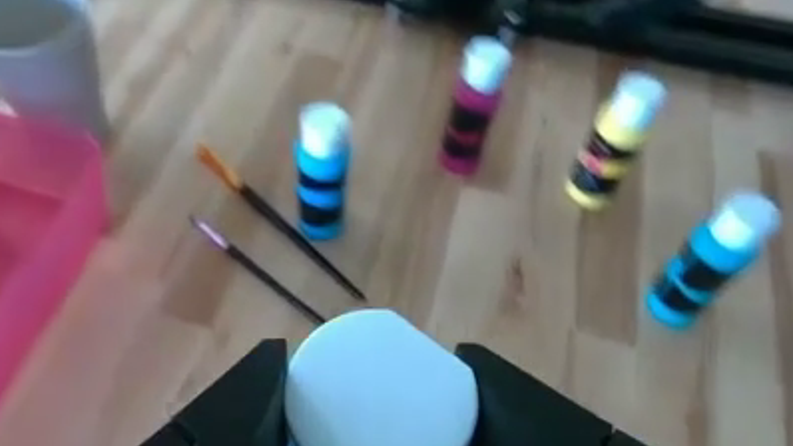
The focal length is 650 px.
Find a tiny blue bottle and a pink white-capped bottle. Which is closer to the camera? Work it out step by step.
Tiny blue bottle: at (718, 253), depth ≈ 36.9 cm
Pink white-capped bottle: at (489, 56), depth ≈ 42.8 cm
Compare the depths: 36.9 < 42.8
Answer: tiny blue bottle
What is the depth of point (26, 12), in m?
0.449
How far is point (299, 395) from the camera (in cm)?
8.7
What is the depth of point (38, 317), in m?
0.404
